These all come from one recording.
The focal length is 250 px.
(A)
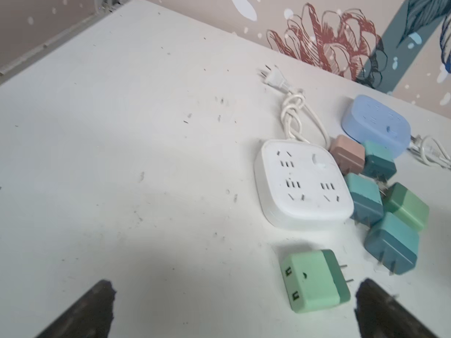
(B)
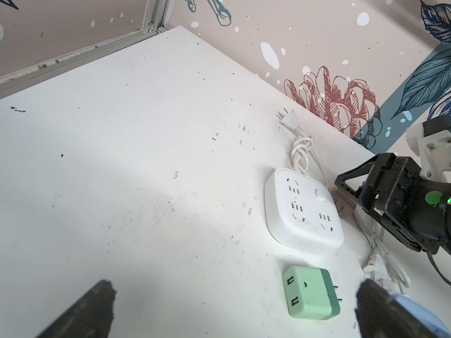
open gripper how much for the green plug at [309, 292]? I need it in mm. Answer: 50mm.
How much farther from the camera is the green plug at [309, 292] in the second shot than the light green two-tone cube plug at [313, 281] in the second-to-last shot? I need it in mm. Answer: 35mm.
